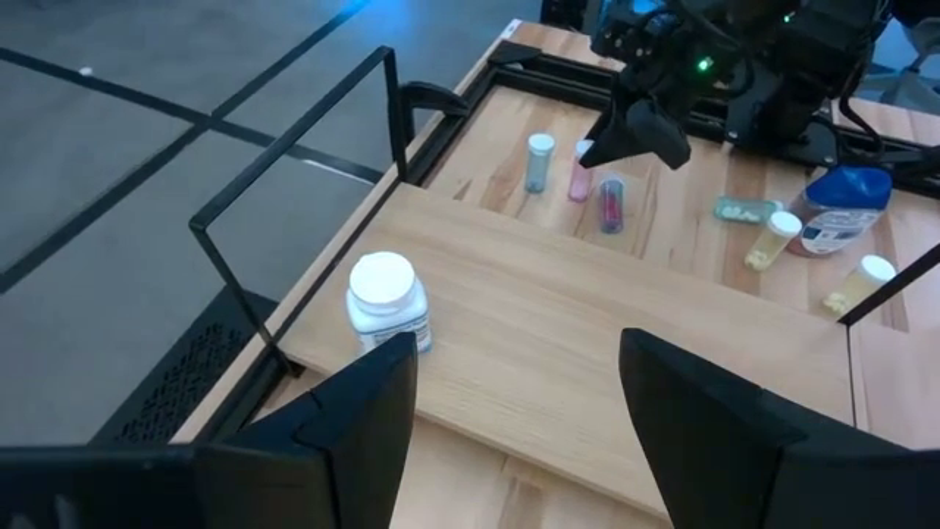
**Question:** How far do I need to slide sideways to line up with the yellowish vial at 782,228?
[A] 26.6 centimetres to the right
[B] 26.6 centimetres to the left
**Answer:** A

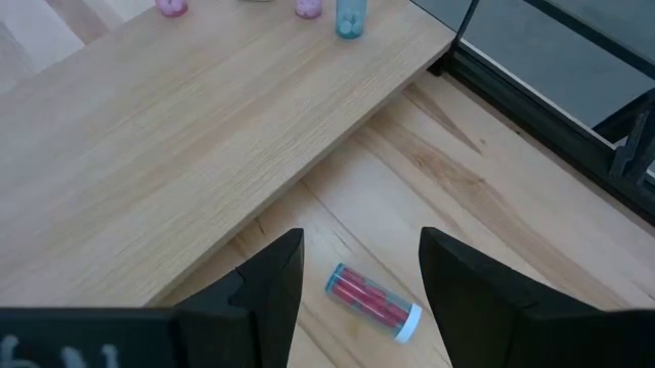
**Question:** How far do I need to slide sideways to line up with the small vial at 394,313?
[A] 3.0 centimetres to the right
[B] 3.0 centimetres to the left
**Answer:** A

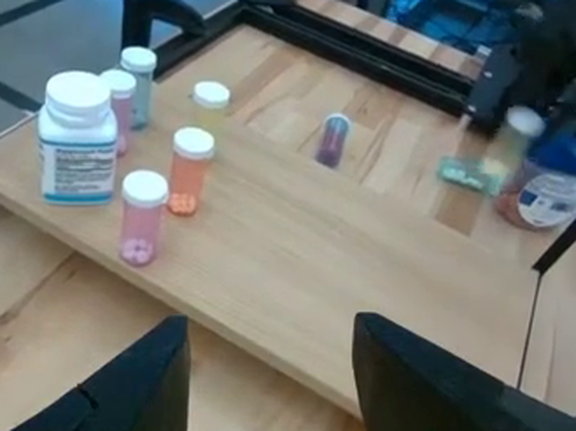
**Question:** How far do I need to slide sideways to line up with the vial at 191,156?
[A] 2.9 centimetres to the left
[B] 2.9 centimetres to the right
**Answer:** A

